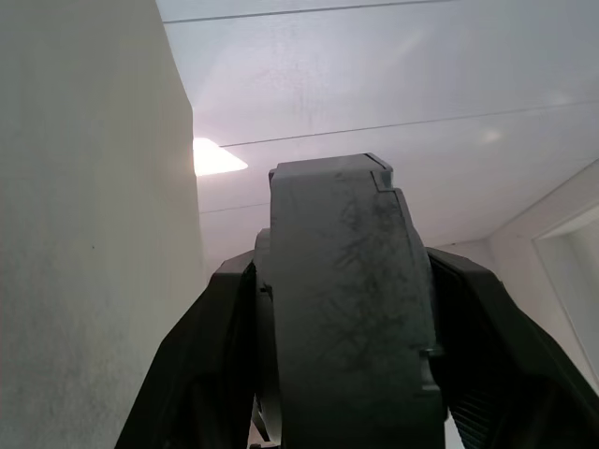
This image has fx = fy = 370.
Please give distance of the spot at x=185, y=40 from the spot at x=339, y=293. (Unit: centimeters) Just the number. 81.2
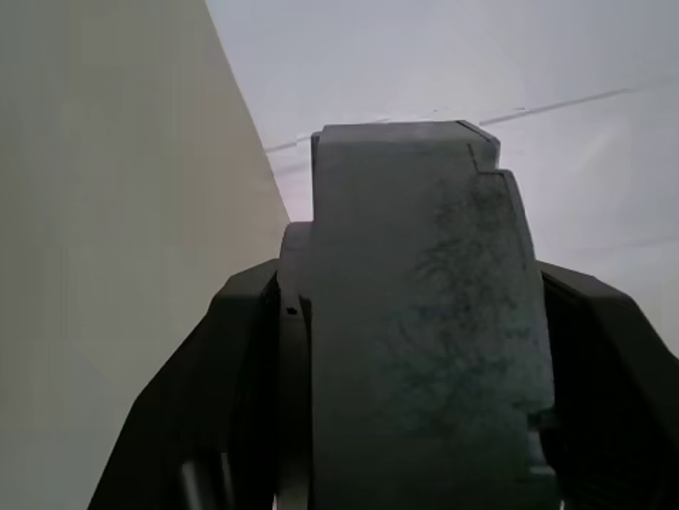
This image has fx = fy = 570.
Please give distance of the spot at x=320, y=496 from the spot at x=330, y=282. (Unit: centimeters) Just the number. 2.5
